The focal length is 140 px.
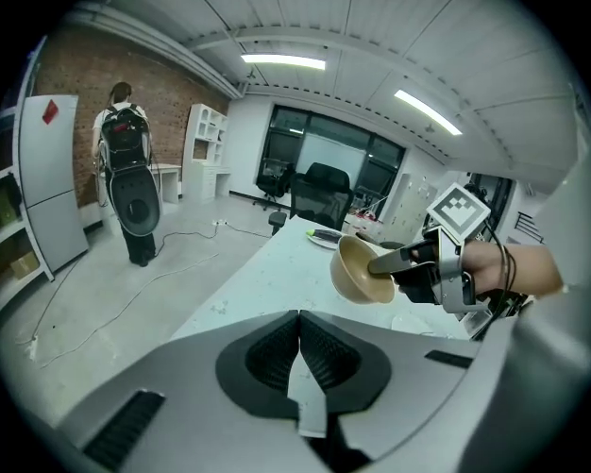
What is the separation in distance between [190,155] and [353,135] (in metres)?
3.671

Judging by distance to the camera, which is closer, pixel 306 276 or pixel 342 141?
pixel 306 276

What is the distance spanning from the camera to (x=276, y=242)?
441 mm

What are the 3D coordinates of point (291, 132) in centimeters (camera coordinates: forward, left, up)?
(318.3, 11.3, 264.8)

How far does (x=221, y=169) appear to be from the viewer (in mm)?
2756

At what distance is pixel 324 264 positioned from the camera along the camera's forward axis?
1.326ft

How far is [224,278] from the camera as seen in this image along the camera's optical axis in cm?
119.7

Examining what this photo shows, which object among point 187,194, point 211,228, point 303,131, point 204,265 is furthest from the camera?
point 303,131

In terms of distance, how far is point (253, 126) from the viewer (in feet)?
9.557

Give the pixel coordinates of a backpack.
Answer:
(124, 170)

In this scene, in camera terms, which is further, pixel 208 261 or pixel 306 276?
pixel 208 261

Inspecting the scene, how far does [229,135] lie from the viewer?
3003 millimetres

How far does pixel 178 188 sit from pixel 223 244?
199.3cm

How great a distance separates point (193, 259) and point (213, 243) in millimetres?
365

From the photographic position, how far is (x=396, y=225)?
2910 millimetres

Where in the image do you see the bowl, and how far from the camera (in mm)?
[360,275], 226 mm

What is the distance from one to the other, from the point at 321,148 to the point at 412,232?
119.63 inches

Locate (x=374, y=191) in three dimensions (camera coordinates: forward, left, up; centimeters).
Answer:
(338.4, -206.3, 120.2)

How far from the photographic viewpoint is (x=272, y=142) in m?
3.325
